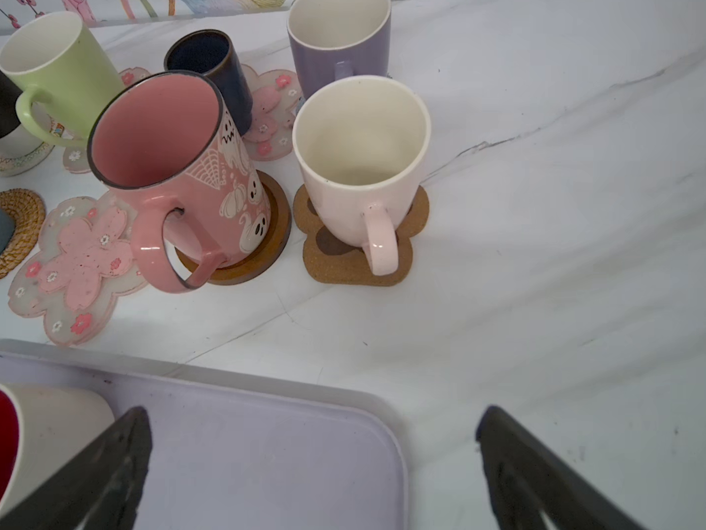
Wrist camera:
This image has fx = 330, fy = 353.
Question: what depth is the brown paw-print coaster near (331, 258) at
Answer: 27.8cm.

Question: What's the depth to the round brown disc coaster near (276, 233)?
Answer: 28.1cm.

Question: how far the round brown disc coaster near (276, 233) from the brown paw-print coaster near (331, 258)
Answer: 5.2cm.

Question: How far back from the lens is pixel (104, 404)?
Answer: 24.1cm.

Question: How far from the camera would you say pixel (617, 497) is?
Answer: 22.4cm.

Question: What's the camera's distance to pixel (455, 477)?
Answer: 22.8cm.

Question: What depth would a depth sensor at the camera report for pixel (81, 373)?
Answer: 25.1cm.

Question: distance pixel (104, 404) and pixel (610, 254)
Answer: 39.6cm.

